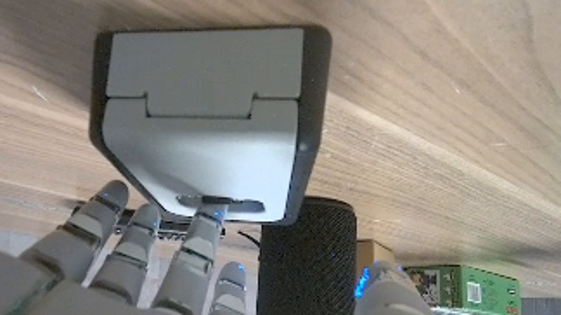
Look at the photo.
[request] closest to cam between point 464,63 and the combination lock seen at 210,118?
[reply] The combination lock seen at 210,118
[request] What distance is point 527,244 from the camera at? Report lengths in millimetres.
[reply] 440 millimetres
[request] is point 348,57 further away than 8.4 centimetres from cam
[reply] Yes
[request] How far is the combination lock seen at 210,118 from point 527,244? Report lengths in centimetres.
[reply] 41.7 centimetres
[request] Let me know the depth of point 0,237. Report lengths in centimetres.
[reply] 55.8 centimetres
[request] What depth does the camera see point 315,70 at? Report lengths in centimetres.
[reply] 13.4 centimetres
